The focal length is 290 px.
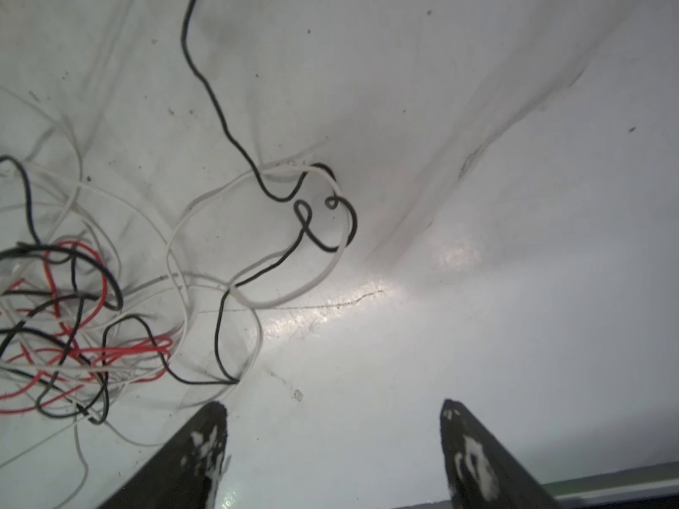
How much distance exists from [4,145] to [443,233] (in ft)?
0.69

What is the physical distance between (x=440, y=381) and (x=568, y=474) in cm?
9.4

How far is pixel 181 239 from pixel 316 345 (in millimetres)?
85

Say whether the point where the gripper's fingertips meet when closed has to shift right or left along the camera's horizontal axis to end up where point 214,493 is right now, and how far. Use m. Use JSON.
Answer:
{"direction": "left", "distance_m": 0.035}

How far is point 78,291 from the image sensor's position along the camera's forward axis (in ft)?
0.51

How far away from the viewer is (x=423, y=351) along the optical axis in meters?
0.15

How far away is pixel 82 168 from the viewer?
133 millimetres

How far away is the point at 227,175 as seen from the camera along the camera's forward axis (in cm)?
12.7

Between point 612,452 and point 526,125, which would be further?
point 612,452

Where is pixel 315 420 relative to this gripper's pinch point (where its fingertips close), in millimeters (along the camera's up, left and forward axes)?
(-42, 13, 75)

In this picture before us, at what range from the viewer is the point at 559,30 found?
98 millimetres

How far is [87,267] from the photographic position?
151 mm

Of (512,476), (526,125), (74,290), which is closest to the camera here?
(512,476)

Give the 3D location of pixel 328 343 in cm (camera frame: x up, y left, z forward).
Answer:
(-4.4, 0.6, 15.1)

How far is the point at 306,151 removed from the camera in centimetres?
12.0

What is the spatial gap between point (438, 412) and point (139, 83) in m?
0.21

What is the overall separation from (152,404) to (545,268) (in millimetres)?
234

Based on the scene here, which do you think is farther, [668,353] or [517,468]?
[668,353]

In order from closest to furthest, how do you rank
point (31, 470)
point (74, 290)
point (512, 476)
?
point (512, 476), point (74, 290), point (31, 470)

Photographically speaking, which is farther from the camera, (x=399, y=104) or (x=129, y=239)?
(x=129, y=239)

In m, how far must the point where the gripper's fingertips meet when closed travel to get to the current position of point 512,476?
0.05

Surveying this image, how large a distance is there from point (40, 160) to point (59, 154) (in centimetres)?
1.2

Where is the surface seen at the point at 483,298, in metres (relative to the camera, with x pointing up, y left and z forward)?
(-0.019, -0.066, 0.133)

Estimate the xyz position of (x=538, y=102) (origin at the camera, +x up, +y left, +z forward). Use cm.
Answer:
(5.2, -7.3, 10.6)

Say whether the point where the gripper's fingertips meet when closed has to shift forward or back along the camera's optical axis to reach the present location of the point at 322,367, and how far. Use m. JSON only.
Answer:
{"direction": "forward", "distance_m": 0.062}

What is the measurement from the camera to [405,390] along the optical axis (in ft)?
0.51

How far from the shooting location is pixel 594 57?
10.0cm
